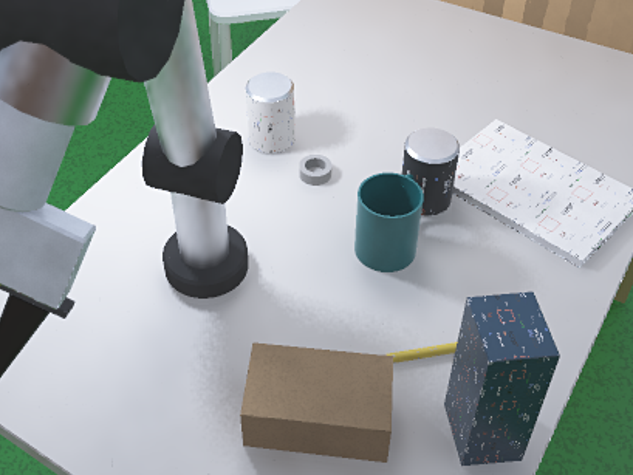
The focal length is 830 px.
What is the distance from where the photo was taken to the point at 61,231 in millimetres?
517

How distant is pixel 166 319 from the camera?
1080 millimetres

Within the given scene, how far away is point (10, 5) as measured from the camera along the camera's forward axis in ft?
1.43

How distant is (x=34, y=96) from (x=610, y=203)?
0.94m

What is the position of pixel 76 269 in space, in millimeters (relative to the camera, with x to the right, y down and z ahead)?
(-160, 22, 543)

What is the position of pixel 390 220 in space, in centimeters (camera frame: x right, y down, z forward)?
(9.3, -2.2, 106.5)

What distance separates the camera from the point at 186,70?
83.6 centimetres

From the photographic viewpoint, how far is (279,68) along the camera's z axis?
145.4 centimetres

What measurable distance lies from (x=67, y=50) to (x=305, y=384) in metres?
0.57

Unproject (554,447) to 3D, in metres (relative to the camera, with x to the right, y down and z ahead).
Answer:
(0.444, 0.394, 1.645)

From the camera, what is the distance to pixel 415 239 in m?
1.12

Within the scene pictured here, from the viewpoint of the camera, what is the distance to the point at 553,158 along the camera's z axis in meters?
1.28

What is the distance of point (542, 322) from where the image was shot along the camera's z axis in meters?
0.84

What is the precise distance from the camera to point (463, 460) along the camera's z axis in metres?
0.94

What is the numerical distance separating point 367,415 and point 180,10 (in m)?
0.55
